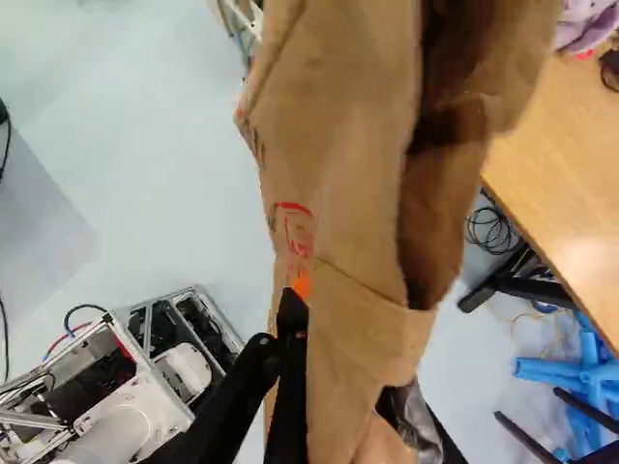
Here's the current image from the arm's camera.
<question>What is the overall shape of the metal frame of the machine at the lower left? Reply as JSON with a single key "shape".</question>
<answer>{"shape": "rectangular"}</answer>
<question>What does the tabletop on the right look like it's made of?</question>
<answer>Wood or wood laminate</answer>
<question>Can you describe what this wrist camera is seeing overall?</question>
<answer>A crumpled piece of brown paper or cardboard packaging with red markings fills the middle of the view, with black gripper fingers at the bottom edge. Behind it is a pale floor, with a wooden tabletop on the right and an open metal-framed machine at the lower left. Cables and some bright blue parts lie below the table.</answer>
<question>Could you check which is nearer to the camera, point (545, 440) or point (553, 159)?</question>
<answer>Point (553, 159).</answer>
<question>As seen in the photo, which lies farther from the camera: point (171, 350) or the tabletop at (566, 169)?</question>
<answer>Point (171, 350).</answer>
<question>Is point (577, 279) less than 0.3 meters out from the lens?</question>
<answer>No.</answer>
